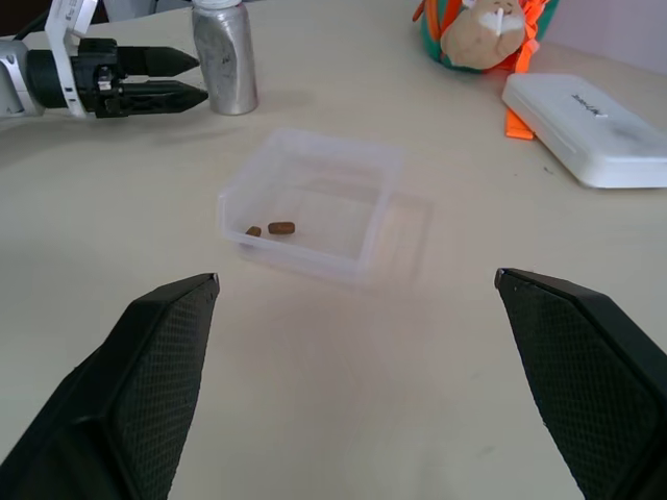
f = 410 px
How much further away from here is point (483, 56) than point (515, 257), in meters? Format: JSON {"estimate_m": 0.174}
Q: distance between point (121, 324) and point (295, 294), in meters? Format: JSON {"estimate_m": 0.194}
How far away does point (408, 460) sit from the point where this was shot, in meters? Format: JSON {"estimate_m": 0.186}
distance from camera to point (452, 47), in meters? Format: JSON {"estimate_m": 0.481}
